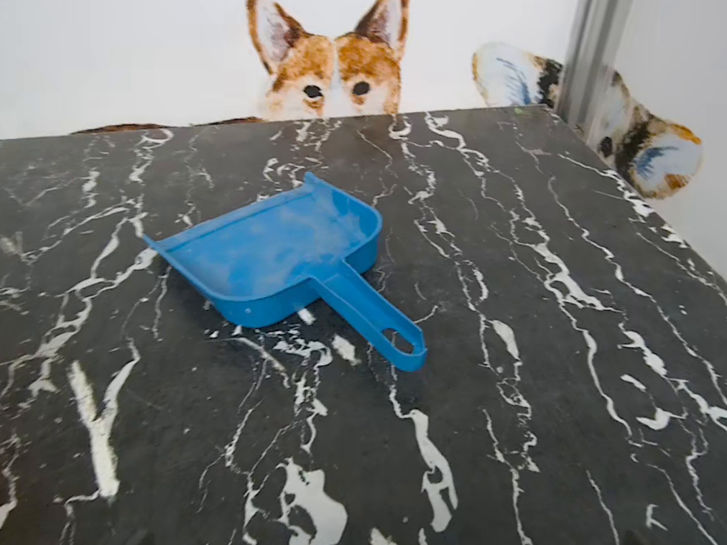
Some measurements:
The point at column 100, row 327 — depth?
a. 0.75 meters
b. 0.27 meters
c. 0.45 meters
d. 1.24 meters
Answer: b. 0.27 meters
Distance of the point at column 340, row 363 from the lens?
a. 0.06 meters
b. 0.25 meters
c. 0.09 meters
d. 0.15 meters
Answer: b. 0.25 meters
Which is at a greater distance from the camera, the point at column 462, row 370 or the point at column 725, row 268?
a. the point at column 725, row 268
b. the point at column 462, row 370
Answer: a. the point at column 725, row 268
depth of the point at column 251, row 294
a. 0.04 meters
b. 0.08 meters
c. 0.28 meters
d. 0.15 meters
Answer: c. 0.28 meters
